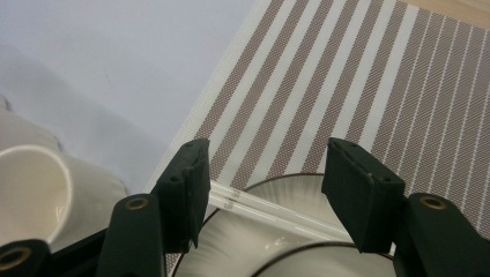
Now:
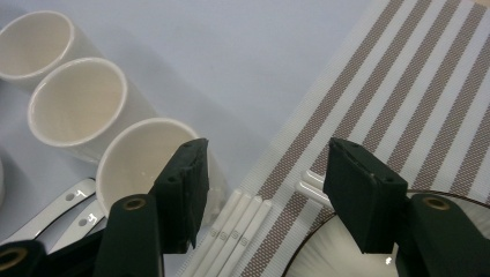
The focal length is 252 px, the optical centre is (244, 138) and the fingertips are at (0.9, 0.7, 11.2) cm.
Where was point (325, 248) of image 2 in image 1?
[219, 240]
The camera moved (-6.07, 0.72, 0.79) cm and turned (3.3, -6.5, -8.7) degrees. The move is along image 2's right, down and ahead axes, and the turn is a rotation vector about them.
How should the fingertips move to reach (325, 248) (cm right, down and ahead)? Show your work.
In image 1: (219, 240)
Lens distortion: small
Without the rotation = (219, 240) rotated by (-3.3, 6.5, 8.7) degrees = (231, 253)
Shift in x = 231 - 325 = -94 px
Pixels from centre = 231 - 244 = -13 px
Depth = (focal length * move right - pixels from centre * move ahead) / shift = (252 * (-6.07) - (-13) * 0.79) / (-94) = (-1529.64 - (-10.27)) / (-94) = -1519.37 / (-94) = 16.2 cm
Right of the camera = (x - centre x) * depth / focal length = (325 - 244) * 16.2 / 252 = 5.2 cm
Down from the camera = (y - centre y) * depth / focal length = (248 - 138) * 16.2 / 252 = 7.1 cm
Offset = (right, down, depth) - fingertips = (5.2, 7.1, 16.2) - (0.9, 0.7, 11.2) = (4.3, 6.4, 5.0) cm
If I closed now, would that point be between the fingertips? no
